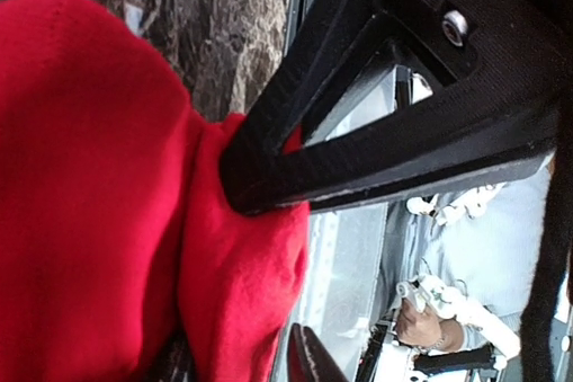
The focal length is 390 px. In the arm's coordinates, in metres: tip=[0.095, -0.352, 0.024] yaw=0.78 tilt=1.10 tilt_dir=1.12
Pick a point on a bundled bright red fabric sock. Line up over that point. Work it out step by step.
Bundled bright red fabric sock: pixel (60, 228)
Going straight down, the gripper lands at: (189, 325)
Offset right in the image ≈ -0.039 m
Offset up in the image ≈ 0.042 m
Image right, in the arm's axes = (cos(yaw), sin(yaw)) = (cos(0.78), sin(0.78)) = (0.711, 0.703)
Image up, in the arm's axes = (-sin(yaw), cos(yaw)) = (-0.703, 0.711)
Move = offset right × image right + offset up × image up = -0.039 × (0.711, 0.703) + 0.042 × (-0.703, 0.711) = (-0.057, 0.002) m
Target = tip + move = (0.095, -0.352) + (-0.057, 0.002) = (0.038, -0.350) m
Distance to move = √((-0.057)² + 0.002²) = 0.057 m
Lined up before moving (within 0.02 m)? 0.057 ≥ 0.02, so no
